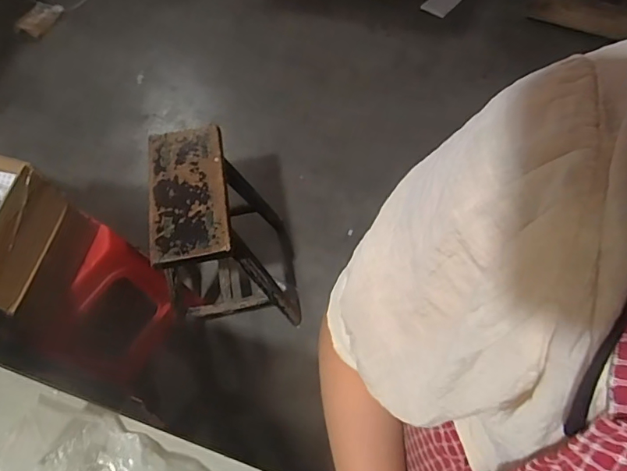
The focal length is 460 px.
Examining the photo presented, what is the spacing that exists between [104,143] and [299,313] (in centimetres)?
108.4

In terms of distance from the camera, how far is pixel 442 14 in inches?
82.96

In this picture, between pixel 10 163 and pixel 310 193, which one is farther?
pixel 310 193

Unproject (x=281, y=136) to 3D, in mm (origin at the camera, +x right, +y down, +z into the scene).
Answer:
(-123, -377, 1730)

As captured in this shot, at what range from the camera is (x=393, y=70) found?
1.884 meters

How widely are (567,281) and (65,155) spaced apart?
1963 mm

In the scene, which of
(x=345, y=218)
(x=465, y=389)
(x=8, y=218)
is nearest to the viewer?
(x=465, y=389)

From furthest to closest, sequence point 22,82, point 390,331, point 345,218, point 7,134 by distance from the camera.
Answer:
point 22,82 > point 7,134 > point 345,218 > point 390,331

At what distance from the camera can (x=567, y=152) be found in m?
0.177

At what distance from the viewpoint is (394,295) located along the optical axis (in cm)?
30.6

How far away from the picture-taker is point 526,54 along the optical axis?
1.911 m

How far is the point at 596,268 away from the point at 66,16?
2.734 m

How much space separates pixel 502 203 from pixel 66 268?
104.9 cm

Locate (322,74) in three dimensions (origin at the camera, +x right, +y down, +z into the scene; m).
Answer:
(0.036, -0.650, 1.842)

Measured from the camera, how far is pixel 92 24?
2.298 meters

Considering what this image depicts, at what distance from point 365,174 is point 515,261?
152.1cm

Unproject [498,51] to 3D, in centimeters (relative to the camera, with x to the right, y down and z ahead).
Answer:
(78.1, -77.4, 192.4)

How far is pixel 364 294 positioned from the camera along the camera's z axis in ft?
1.076

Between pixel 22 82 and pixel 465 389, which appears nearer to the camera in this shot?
pixel 465 389

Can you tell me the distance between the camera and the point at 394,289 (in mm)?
304

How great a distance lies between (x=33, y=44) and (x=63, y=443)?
2.310 metres

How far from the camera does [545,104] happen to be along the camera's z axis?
0.613 ft

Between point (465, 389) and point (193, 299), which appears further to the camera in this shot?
point (193, 299)
